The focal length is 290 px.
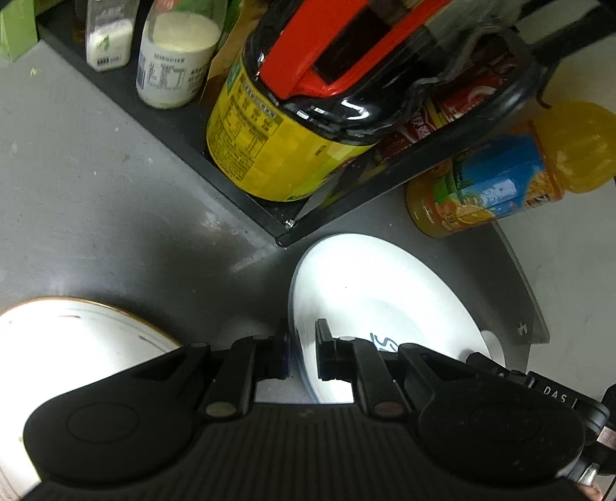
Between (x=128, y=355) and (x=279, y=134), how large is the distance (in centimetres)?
14.3

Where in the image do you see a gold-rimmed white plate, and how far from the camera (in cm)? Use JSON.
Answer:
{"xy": [77, 335], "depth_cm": 11.7}

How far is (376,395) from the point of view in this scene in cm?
6.6

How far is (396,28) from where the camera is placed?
0.259ft

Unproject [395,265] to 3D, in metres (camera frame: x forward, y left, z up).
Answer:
(0.214, -0.067, -0.005)

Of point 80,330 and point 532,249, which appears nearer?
point 80,330

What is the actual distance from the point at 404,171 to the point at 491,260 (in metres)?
0.35

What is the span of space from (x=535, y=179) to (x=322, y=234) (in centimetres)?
18.9

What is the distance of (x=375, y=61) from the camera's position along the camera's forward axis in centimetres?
9.4

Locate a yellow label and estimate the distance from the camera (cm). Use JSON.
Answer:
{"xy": [277, 154], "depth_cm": 13.3}

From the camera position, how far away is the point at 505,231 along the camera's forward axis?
328mm

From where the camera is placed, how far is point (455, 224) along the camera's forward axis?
0.852 feet

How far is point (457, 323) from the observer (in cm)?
22.0

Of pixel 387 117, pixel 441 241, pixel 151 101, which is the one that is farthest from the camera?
pixel 441 241

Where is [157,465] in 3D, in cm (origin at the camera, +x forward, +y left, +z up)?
(3.8, 2.8, -3.9)

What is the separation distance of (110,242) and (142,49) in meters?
0.13

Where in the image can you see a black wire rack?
(246,200)

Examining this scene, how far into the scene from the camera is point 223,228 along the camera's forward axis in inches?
7.52

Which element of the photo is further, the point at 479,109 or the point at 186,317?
the point at 186,317

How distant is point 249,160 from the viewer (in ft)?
0.47
